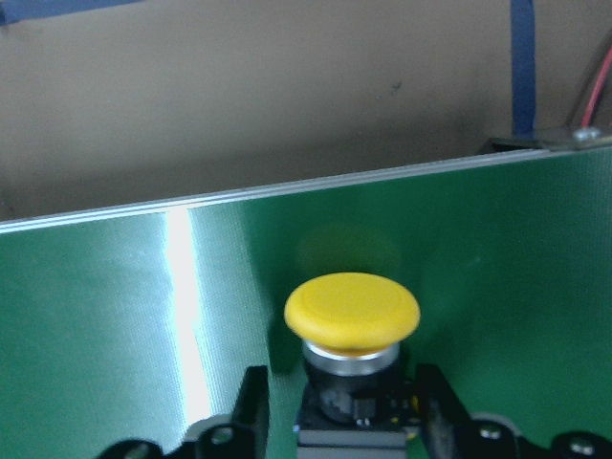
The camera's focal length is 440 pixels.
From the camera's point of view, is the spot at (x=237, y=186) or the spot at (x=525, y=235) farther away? The spot at (x=237, y=186)
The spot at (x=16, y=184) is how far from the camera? ~22.6 cm
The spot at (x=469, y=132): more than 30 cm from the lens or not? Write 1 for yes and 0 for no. 0
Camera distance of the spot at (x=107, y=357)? ~16.6 cm
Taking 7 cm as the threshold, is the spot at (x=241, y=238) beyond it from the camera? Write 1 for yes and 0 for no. 1
